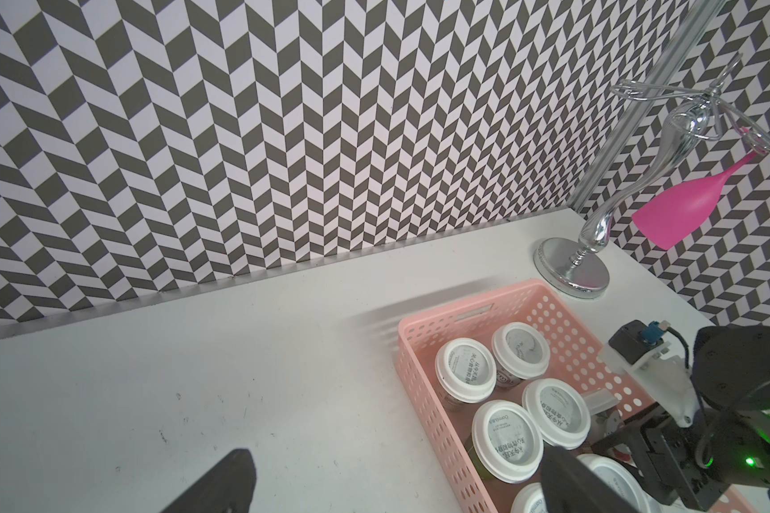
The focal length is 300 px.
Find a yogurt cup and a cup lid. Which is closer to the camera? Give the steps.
Yogurt cup: at (522, 350), depth: about 38.4 cm
Cup lid: at (554, 404), depth: about 34.4 cm
Depths: 34.4 < 38.4
Answer: cup lid
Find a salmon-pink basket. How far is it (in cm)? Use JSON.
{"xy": [527, 302], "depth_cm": 47.2}
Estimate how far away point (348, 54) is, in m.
0.350
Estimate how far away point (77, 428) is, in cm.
31.8
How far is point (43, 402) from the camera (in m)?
0.328
